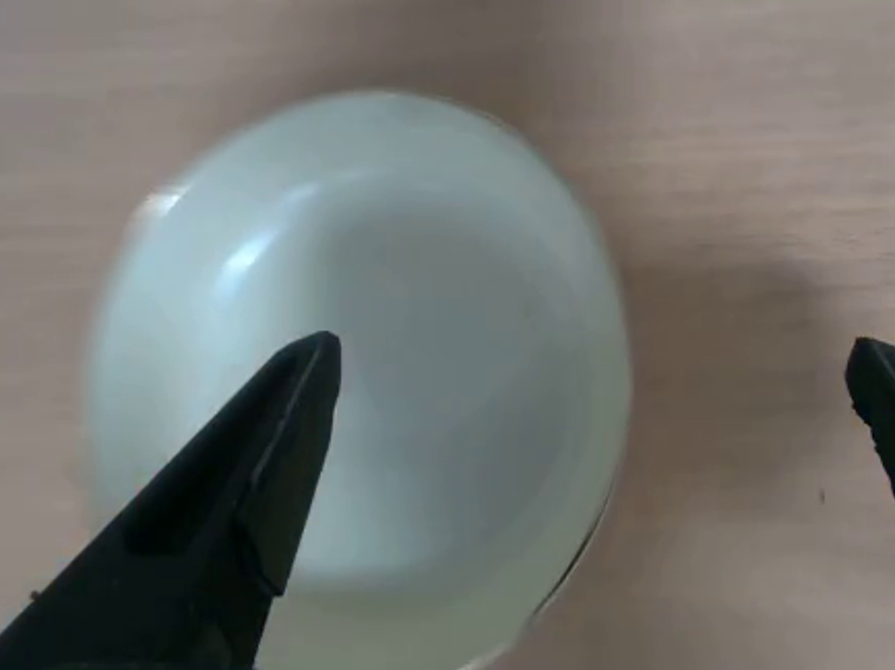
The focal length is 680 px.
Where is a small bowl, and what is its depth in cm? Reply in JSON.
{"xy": [364, 391], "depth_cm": 17.7}
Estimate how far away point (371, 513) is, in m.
0.17
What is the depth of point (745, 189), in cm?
16.1
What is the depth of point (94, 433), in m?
0.18
